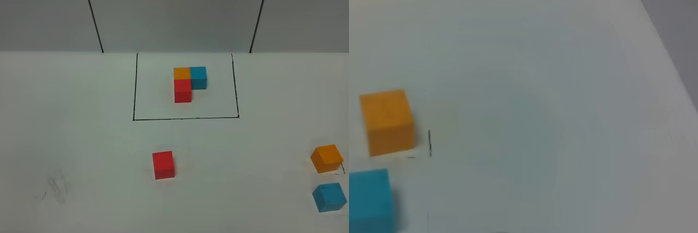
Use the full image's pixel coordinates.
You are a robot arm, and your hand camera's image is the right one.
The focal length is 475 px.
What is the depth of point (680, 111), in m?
0.48
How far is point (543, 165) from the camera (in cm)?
43.3
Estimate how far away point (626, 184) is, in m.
0.42
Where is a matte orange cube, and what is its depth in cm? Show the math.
Pixel: (387, 121)
Endpoints: (383, 92), (394, 152)
Size in the image = √((394 − 383)² + (152 − 92)²) = 61 px
Real size ≈ 5.4 cm
Depth = focal length × real size / size in the image = 475 × 5.4 / 61 = 42.0 cm
